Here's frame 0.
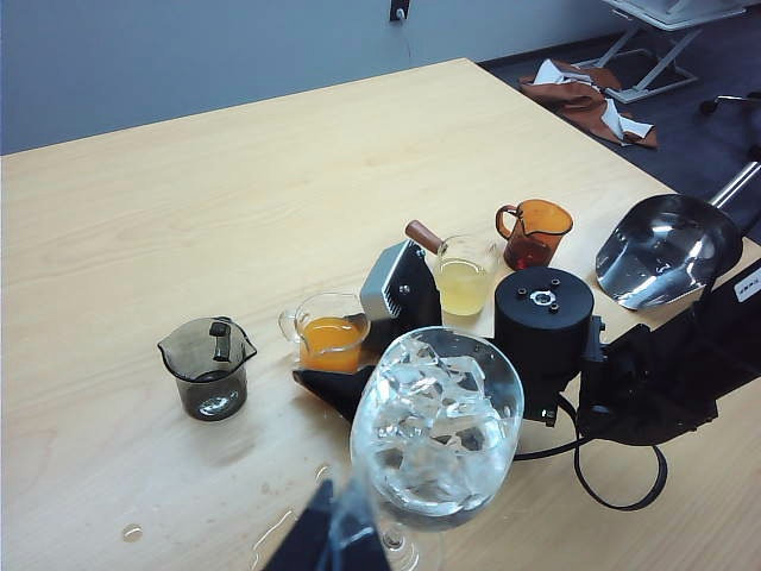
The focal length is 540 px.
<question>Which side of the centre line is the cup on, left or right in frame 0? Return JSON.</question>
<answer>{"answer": "right"}</answer>
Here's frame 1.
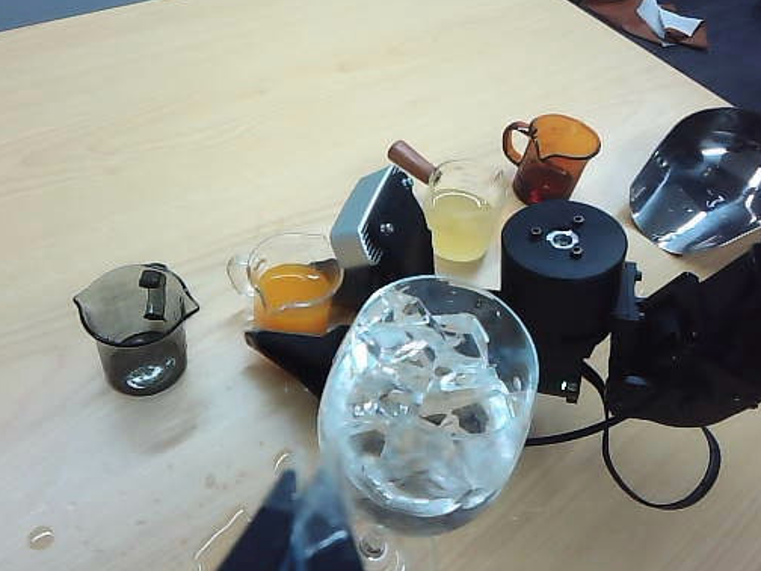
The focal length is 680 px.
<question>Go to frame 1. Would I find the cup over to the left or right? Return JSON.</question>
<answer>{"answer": "right"}</answer>
